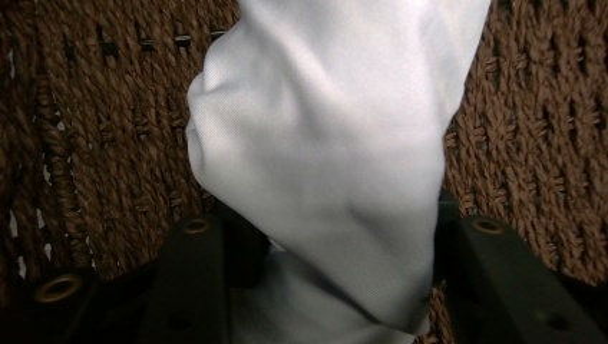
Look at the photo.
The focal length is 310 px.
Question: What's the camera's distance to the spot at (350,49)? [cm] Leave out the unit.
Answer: 6.7

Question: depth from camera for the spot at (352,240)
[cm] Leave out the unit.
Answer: 7.3

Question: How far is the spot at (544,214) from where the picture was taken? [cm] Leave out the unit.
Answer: 12.6

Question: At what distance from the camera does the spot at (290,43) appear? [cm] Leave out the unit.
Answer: 6.8

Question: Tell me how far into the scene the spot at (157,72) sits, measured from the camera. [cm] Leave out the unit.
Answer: 10.7

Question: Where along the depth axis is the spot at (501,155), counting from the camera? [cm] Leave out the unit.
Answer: 12.2

